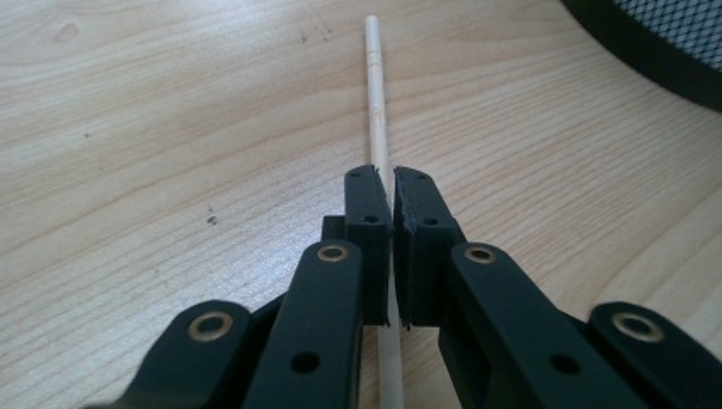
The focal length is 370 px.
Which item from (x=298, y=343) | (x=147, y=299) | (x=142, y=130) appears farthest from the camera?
(x=142, y=130)

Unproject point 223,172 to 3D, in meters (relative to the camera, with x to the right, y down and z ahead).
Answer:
(-0.044, -0.010, 0.119)

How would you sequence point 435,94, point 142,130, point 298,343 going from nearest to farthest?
point 298,343 → point 142,130 → point 435,94

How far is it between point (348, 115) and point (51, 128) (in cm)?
9.7

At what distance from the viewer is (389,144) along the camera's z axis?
0.13 metres

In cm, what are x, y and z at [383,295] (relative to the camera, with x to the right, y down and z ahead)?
(0.5, 2.1, 8.5)

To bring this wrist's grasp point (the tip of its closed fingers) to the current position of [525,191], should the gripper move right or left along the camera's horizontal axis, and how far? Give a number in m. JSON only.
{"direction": "right", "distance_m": 0.048}

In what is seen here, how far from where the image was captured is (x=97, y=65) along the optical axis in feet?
0.43

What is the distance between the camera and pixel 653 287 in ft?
0.40

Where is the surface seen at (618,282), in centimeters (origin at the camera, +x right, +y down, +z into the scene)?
(8.4, 2.5, 12.0)

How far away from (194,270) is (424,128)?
0.09 metres

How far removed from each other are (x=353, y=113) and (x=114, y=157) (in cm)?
8.0

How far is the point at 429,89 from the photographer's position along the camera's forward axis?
14.3 cm

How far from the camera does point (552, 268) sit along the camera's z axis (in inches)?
4.70

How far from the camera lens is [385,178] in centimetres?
10.7

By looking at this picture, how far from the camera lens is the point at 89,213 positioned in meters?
0.11

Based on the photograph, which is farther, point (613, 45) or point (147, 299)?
point (613, 45)

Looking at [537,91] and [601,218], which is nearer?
[601,218]

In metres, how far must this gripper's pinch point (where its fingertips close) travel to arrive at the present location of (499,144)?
0.06

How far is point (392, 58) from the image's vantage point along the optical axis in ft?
0.48

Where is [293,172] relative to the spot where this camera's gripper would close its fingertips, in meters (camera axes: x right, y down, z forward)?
(-0.032, -0.018, 0.009)

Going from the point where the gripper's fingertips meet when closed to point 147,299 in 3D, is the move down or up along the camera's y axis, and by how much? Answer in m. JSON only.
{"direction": "down", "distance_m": 0.019}

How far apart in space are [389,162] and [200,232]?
64mm

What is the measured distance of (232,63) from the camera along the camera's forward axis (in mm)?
137

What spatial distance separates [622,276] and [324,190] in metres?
0.10

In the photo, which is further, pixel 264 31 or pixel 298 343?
pixel 264 31

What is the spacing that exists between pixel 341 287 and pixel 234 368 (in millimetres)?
21
